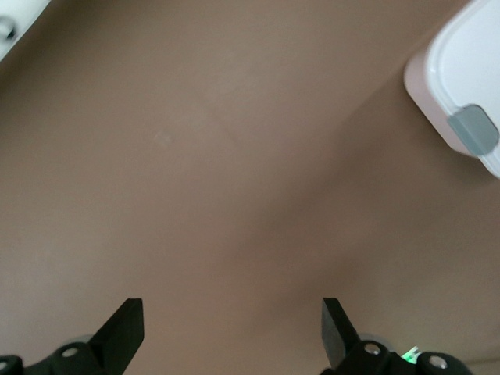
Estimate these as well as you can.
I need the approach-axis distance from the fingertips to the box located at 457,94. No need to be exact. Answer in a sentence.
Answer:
The gripper's remaining advance to be level with the box located at 457,94 is 207mm.
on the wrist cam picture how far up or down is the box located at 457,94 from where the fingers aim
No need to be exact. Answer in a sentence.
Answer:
The TCP, moving up or down in the tool frame to center on the box located at 457,94, needs to go 160mm up.
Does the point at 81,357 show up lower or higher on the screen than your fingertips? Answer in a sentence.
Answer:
The point at 81,357 is lower in the photo.
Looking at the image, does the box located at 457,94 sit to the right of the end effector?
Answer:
yes
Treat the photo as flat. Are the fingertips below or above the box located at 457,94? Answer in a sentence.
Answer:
The fingertips appear below the box located at 457,94 in the photo.
